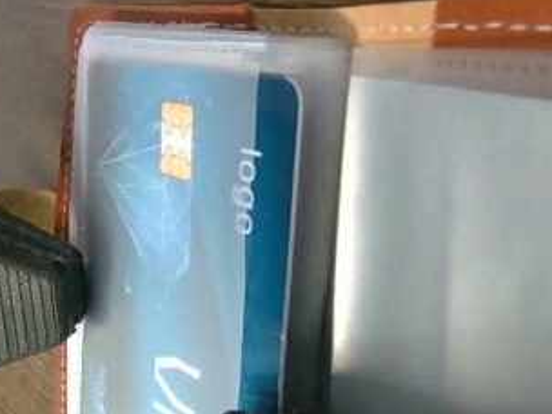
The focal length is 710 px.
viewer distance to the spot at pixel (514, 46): 7.0 cm
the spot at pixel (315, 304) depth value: 9.0 cm
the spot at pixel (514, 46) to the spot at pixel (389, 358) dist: 3.7 cm
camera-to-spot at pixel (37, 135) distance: 16.8 cm
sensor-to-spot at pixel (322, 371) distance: 9.1 cm
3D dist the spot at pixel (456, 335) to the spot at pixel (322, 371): 2.2 cm
